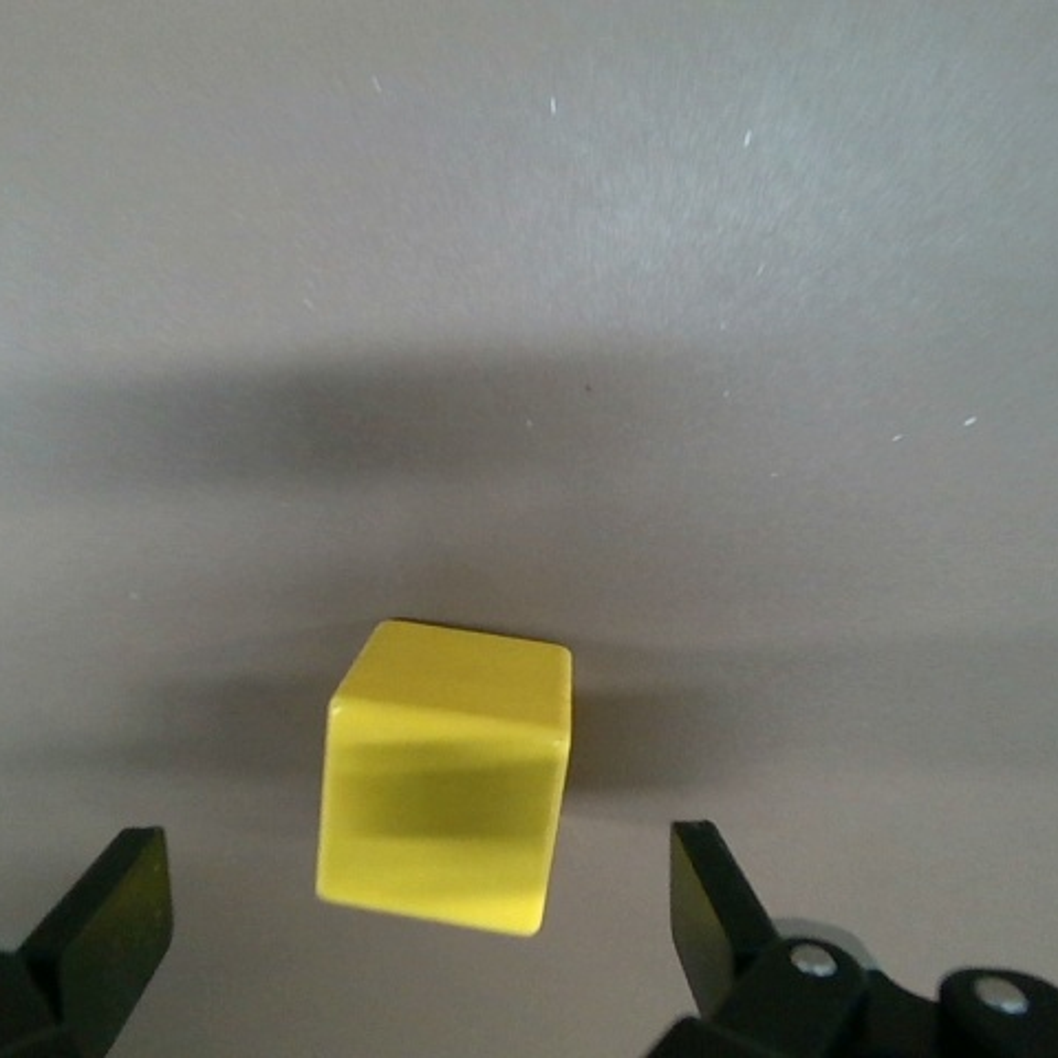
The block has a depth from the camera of 178 mm.
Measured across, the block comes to 50 mm.
